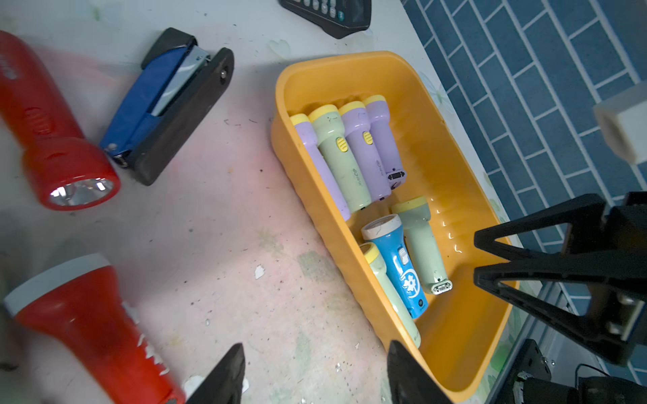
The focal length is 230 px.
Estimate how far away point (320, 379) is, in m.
0.23
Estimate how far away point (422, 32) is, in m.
0.57
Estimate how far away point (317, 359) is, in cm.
23.4
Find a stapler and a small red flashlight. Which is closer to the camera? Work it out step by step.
Stapler: at (180, 85), depth: about 21.5 cm
Small red flashlight: at (72, 178), depth: about 15.0 cm
Compare the depths: 15.0 < 21.5
Closer: small red flashlight
